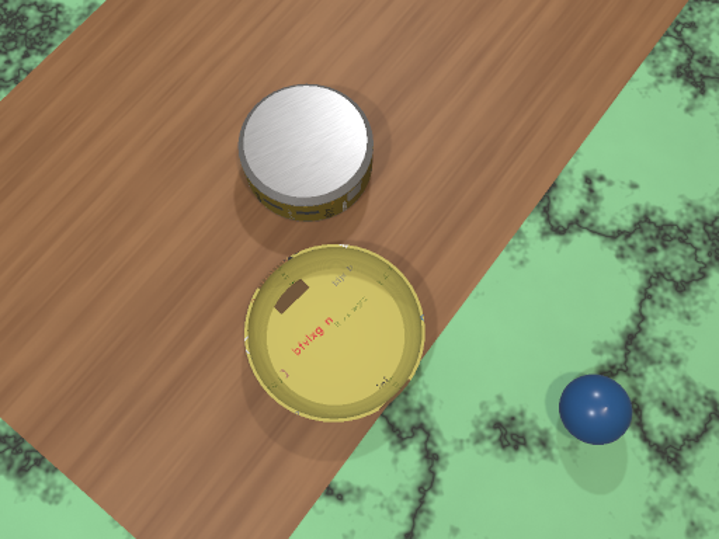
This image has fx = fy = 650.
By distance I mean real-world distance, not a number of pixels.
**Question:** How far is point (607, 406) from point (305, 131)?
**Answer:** 239 millimetres

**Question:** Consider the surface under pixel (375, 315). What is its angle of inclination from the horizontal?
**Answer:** 0°

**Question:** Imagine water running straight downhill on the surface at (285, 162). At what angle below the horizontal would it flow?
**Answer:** 0°

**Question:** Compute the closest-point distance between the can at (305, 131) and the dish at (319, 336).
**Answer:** 23 millimetres

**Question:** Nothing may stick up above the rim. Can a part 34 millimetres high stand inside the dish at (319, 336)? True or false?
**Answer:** false

